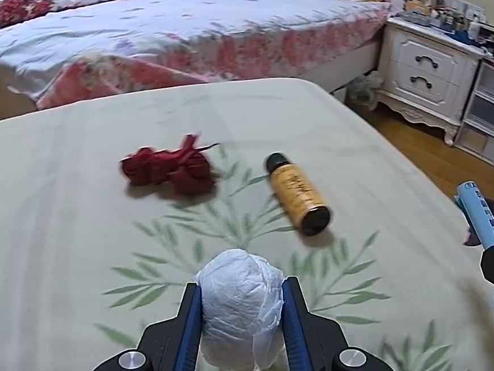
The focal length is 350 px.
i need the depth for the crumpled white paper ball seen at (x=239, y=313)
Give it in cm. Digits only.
11.0

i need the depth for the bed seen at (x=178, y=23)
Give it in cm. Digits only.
74.7

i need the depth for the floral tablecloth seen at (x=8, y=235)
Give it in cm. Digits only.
20.9

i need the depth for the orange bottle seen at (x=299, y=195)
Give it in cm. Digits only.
22.5

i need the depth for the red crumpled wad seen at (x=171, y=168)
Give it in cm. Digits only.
24.0

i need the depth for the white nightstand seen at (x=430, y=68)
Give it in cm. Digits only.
149.6

